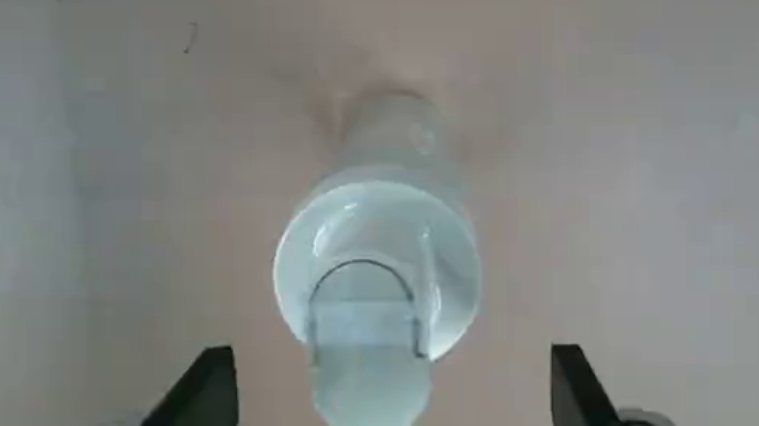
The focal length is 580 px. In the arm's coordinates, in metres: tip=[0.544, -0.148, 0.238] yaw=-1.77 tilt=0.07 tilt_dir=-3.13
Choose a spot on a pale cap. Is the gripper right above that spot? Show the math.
Pale cap: at (376, 285)
Where the gripper would land: (398, 353)
Error right in the image ~ -0.004 m
Error up in the image ~ 0.027 m
Image right, in the arm's axes = (cos(yaw), sin(yaw)) = (cos(-1.77), sin(-1.77)) = (-0.198, -0.980)
Image up, in the arm's axes = (-sin(yaw), cos(yaw)) = (0.980, -0.198)
Move = error right * image right + error up * image up = -0.004 * (-0.198, -0.980) + 0.027 * (0.980, -0.198) = (0.027, -0.001) m
New position = tip + move = (0.544, -0.148) + (0.027, -0.001) = (0.571, -0.149) m
Distance to move = sqrt(0.027**2 + (-0.001)**2) = 0.027 m
Lined up (within 0.02 m)? 0.027 >= 0.02, so no
